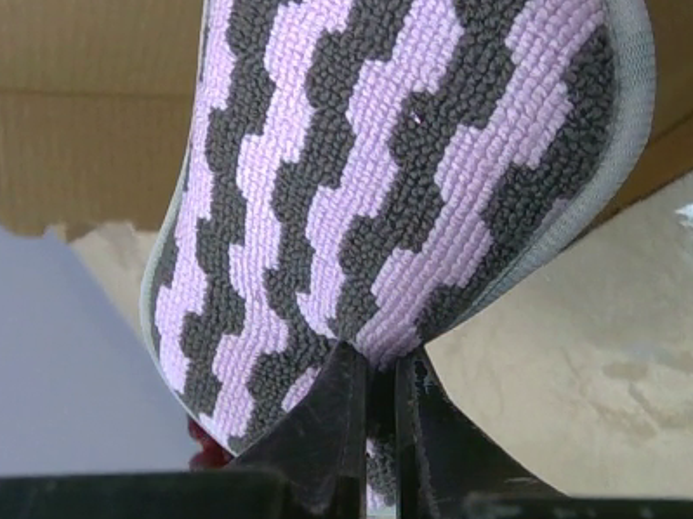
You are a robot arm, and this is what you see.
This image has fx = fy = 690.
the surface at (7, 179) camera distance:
220 millimetres
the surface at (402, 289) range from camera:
124 millimetres
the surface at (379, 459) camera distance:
123 millimetres
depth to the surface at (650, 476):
258 millimetres
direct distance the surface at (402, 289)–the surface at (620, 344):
143 millimetres
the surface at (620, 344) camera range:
235 millimetres
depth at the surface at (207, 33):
137 millimetres
